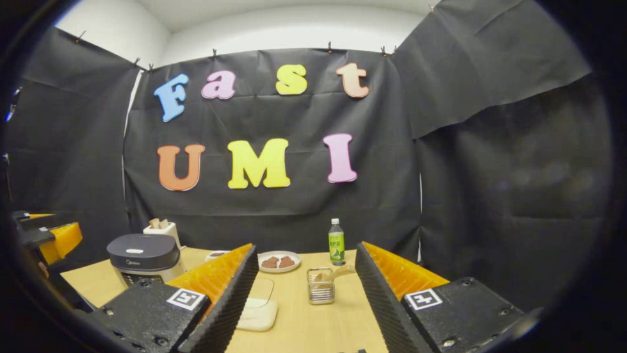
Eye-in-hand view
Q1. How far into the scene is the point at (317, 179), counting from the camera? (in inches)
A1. 44.7

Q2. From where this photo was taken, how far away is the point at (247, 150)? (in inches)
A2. 45.1

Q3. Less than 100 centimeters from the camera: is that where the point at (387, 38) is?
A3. no

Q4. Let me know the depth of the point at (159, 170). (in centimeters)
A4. 101.7

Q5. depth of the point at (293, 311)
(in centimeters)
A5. 46.1

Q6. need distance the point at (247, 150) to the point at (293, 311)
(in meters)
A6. 0.970

